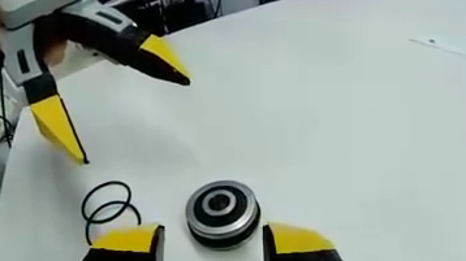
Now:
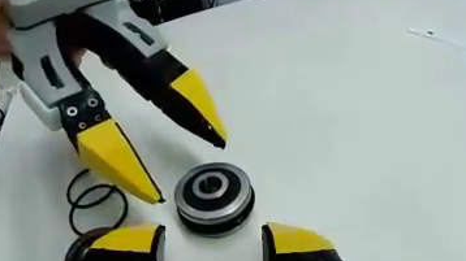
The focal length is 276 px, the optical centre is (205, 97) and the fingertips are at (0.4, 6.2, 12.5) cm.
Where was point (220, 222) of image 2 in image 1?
[228, 236]
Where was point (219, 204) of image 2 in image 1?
[227, 220]
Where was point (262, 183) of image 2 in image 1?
[262, 184]
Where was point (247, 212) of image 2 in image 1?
[254, 226]
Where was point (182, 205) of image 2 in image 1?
[193, 221]
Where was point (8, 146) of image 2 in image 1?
[19, 158]
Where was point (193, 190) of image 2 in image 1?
[203, 207]
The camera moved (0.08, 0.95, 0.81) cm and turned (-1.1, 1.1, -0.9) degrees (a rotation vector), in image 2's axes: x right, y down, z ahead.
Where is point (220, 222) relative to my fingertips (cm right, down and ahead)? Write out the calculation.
In image 1: (228, 236)
Lens distortion: too large to triangulate
Depth by eye: about 12.6 cm
Right of the camera: about 0.7 cm
Down from the camera: about 6.2 cm
Offset = (right, down, depth) - fingertips = (0.7, 6.2, 12.6) - (0.4, 6.2, 12.5) = (0.3, 0.0, 0.1) cm
Between the fingers? yes
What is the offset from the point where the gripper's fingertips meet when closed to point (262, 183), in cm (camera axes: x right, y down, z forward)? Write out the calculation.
In image 1: (262, 184)
Lens distortion: too large to triangulate
Depth by eye: about 16.0 cm
Right of the camera: about 3.4 cm
Down from the camera: about 5.3 cm
Offset = (right, down, depth) - fingertips = (3.4, 5.3, 16.0) - (0.4, 6.2, 12.5) = (3.0, -0.9, 3.5) cm
Between the fingers? no
